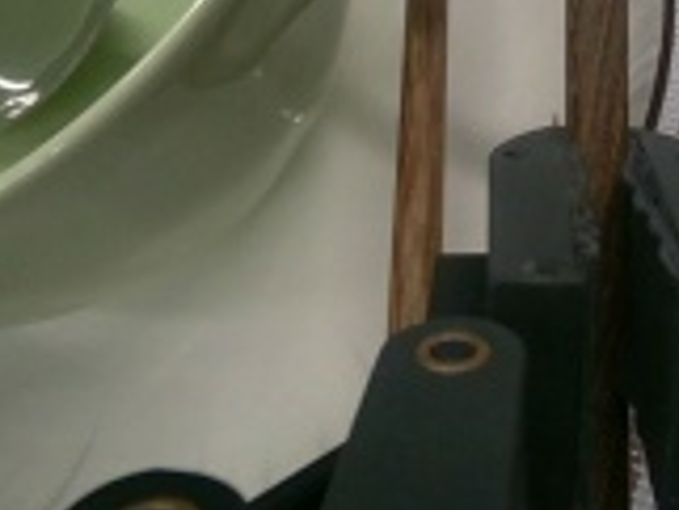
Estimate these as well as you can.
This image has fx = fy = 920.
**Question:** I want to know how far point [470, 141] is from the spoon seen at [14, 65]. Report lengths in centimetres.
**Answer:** 8.1 centimetres

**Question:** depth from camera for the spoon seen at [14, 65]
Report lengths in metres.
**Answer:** 0.171 metres

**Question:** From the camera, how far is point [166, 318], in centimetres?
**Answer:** 16.2 centimetres

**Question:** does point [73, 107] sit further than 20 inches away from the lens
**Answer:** no

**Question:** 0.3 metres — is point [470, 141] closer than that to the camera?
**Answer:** yes

